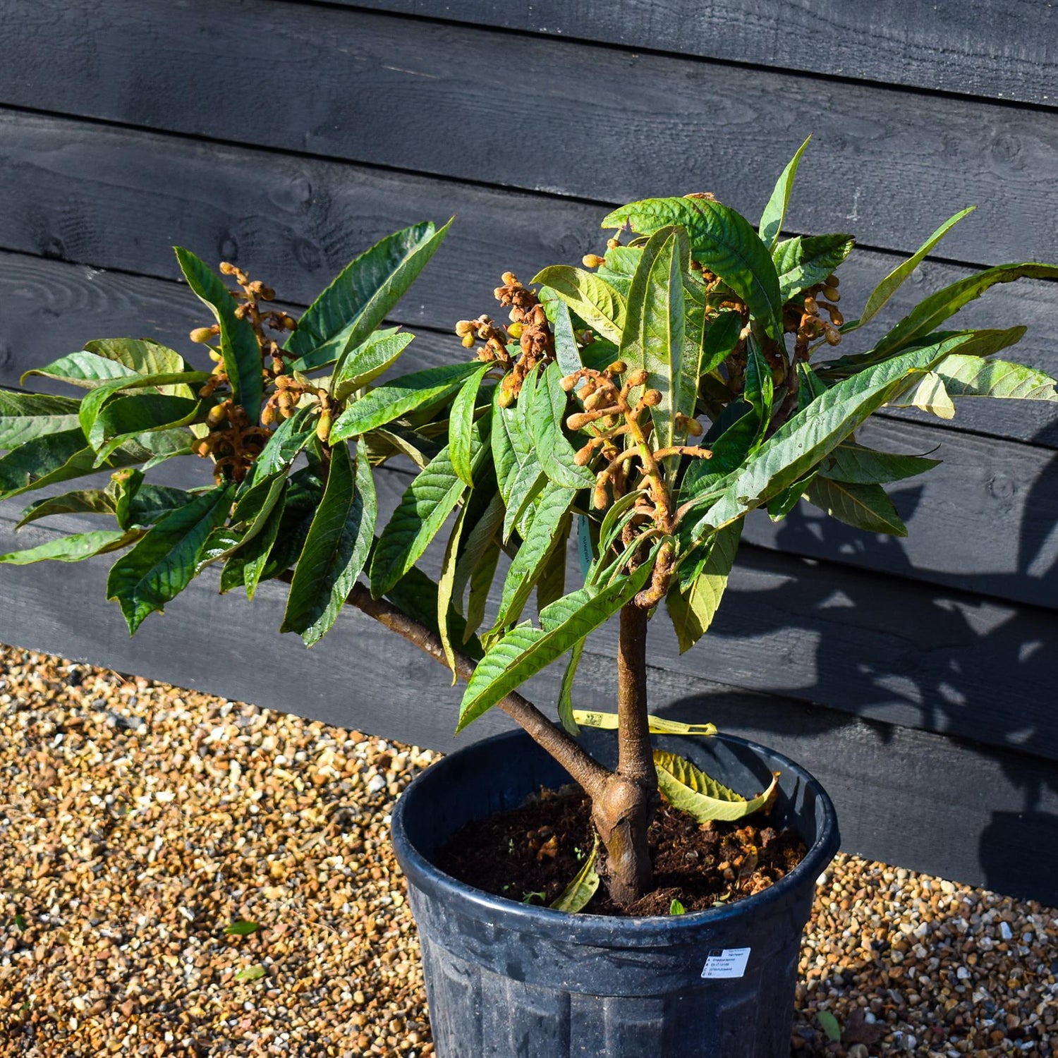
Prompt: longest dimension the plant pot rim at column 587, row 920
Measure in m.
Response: about 0.36 m

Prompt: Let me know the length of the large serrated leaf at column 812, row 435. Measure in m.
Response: about 0.25 m

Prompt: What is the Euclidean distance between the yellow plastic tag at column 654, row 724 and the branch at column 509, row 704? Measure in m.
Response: about 0.20 m

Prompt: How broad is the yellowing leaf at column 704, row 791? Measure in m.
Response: about 0.04 m

